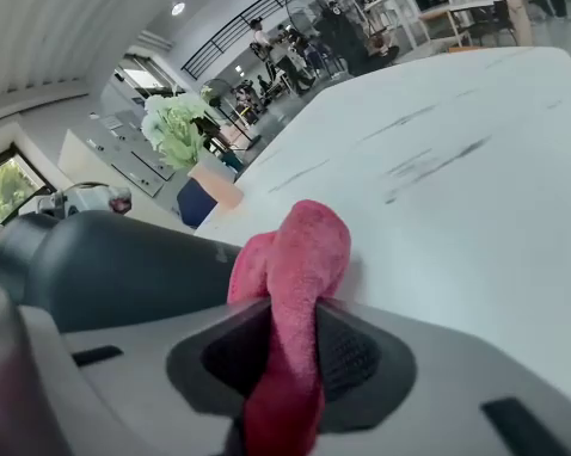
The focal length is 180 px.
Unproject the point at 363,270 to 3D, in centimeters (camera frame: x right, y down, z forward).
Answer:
(6.6, 3.7, 14.5)

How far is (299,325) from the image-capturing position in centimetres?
8.9

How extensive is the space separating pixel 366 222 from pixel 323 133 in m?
0.265

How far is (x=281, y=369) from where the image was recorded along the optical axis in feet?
0.304

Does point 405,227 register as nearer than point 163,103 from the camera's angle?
Yes

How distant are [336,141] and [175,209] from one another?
1502mm

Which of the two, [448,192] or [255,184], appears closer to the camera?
[448,192]

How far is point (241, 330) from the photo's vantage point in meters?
0.083

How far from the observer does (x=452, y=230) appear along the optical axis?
107mm

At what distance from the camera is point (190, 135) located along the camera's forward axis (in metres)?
0.322

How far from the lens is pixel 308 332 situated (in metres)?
0.090

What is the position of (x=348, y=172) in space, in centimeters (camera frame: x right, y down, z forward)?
(8.4, -7.3, 22.5)

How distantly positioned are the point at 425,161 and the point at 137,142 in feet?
6.740

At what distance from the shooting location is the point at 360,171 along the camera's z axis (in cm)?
21.1

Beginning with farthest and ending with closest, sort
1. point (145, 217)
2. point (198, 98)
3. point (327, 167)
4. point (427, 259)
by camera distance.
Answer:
point (145, 217), point (198, 98), point (327, 167), point (427, 259)

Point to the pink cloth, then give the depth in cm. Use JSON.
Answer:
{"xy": [298, 264], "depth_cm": 9.6}

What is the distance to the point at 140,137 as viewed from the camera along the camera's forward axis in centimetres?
136.1

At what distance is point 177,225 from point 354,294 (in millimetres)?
1602
